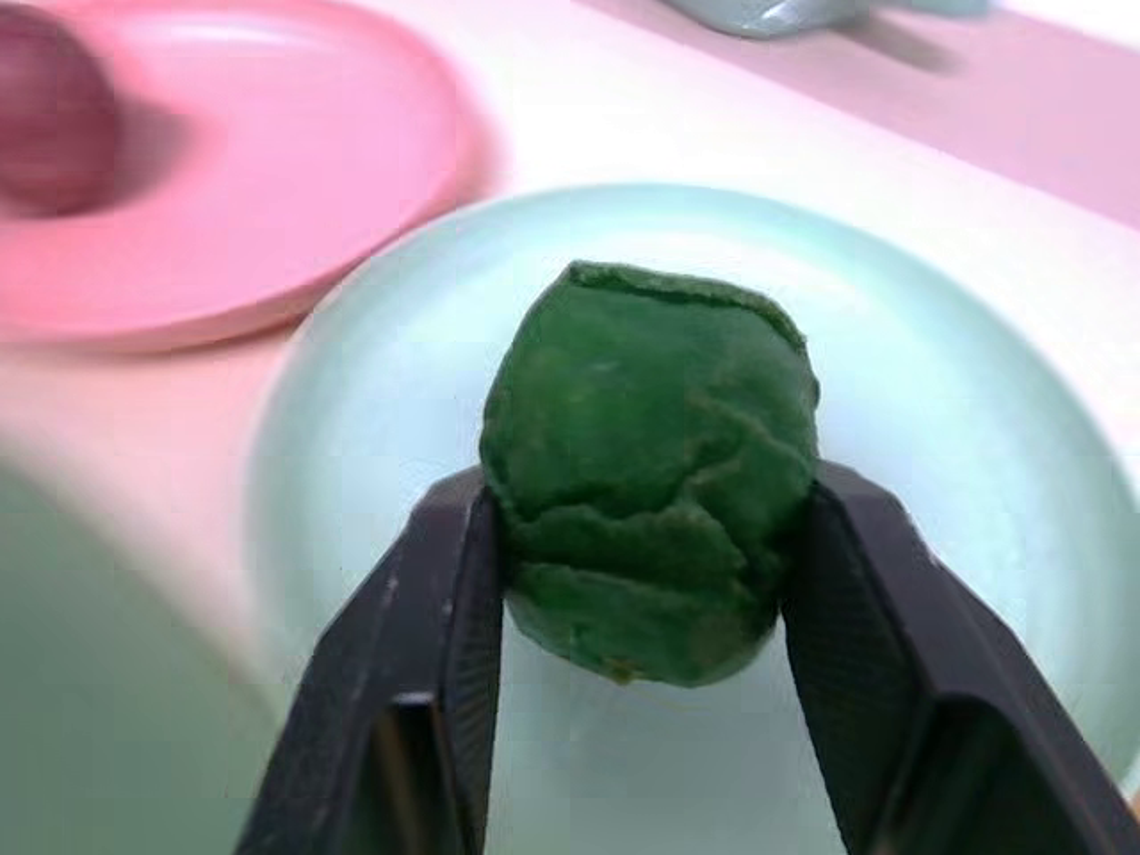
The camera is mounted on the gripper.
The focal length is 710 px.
How broad is the dark green bumpy ball?
37 millimetres
Let me know the depth of the dark green bumpy ball.
74 millimetres
